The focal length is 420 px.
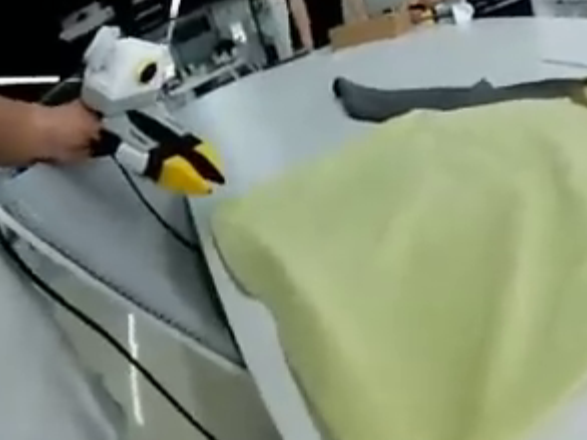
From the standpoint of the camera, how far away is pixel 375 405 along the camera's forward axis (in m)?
0.159

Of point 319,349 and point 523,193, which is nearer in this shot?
point 319,349

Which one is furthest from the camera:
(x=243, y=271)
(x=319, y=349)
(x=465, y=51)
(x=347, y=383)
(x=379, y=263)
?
(x=465, y=51)

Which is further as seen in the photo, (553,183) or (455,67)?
(455,67)

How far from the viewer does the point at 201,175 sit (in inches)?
15.30

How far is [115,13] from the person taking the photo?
5.173 m

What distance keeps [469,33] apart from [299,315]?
1120mm

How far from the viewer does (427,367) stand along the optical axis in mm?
164

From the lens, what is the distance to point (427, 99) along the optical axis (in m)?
0.524

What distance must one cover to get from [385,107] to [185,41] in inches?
224.23

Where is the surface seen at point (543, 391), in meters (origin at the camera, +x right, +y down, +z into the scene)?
(0.091, 0.064, 0.128)

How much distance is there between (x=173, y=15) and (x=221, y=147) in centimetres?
559.6

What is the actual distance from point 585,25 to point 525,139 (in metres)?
0.902

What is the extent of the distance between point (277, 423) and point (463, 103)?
414 mm

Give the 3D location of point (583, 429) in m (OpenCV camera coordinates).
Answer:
(0.098, 0.073, 0.109)

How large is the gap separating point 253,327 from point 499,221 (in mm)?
161

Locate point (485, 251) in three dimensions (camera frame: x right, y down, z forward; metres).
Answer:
(0.104, 0.016, 0.214)

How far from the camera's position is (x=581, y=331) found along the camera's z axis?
14.3 cm

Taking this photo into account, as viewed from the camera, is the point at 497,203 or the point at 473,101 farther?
the point at 473,101

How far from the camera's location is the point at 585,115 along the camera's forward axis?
32.9 centimetres

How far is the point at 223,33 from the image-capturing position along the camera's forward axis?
5503 mm

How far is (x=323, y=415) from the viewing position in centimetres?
16.7

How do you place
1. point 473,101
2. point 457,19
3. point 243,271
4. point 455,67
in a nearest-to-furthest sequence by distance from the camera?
point 243,271, point 473,101, point 455,67, point 457,19
